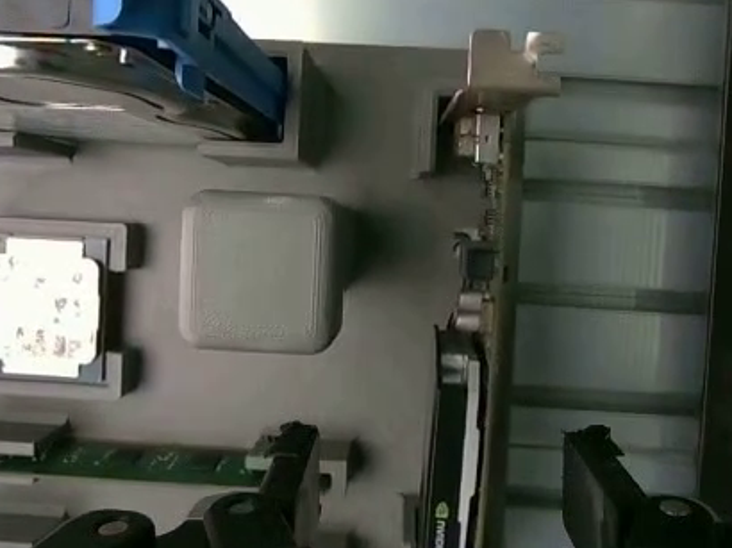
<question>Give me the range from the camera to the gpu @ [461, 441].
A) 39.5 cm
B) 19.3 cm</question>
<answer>B</answer>
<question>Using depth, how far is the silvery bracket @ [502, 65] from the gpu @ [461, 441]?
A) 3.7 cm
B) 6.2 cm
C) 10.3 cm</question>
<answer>C</answer>
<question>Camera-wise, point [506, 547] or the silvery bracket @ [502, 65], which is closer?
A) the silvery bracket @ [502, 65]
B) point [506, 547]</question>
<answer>A</answer>
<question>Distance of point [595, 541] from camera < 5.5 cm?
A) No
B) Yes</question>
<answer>A</answer>
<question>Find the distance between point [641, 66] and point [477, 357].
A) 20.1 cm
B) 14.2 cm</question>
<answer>B</answer>
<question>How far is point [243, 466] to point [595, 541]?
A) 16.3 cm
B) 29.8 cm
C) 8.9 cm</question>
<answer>A</answer>
